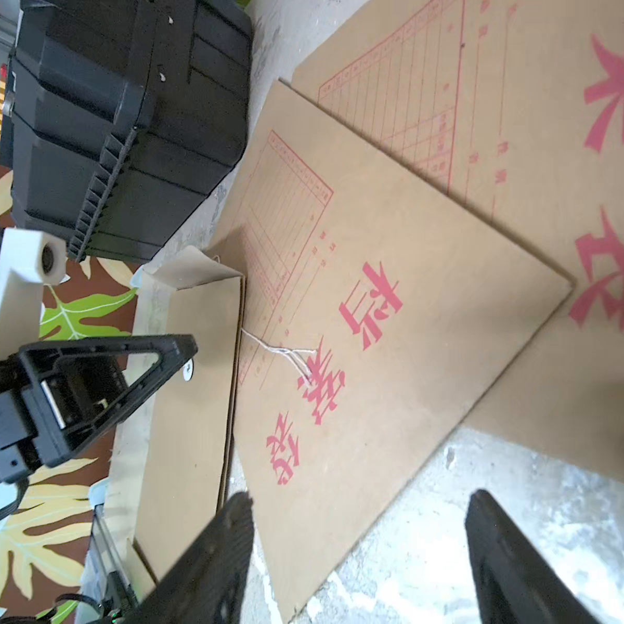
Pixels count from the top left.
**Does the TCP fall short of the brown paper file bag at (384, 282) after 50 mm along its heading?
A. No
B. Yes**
B. Yes

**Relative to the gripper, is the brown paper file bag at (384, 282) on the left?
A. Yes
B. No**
B. No

